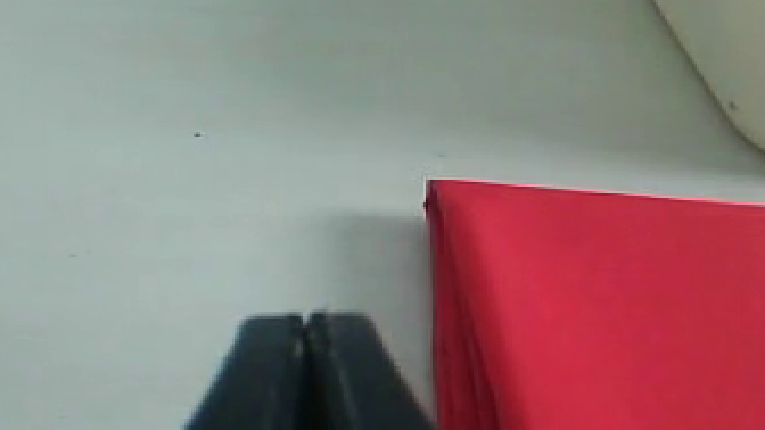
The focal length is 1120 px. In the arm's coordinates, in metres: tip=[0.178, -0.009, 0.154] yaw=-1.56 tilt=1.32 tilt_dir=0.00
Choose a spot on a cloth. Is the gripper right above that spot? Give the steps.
Cloth: pixel (754, 415)
Going straight down, the gripper lands: below the image
Error right in the image ~ 0.141 m
Error up in the image ~ 0.137 m
Image right, in the arm's axes = (cos(yaw), sin(yaw)) = (cos(-1.56), sin(-1.56)) = (0.011, -1.000)
Image up, in the arm's axes = (-sin(yaw), cos(yaw)) = (1.000, 0.011)
Move = error right * image right + error up * image up = 0.141 * (0.011, -1.000) + 0.137 * (1.000, 0.011) = (0.139, -0.139) m
Goal = tip + move = (0.178, -0.009) + (0.139, -0.139) = (0.317, -0.148) m
Distance to move = sqrt(0.139**2 + (-0.139)**2) = 0.197 m
Lined up (within 0.02 m)? 0.197 >= 0.02, so no
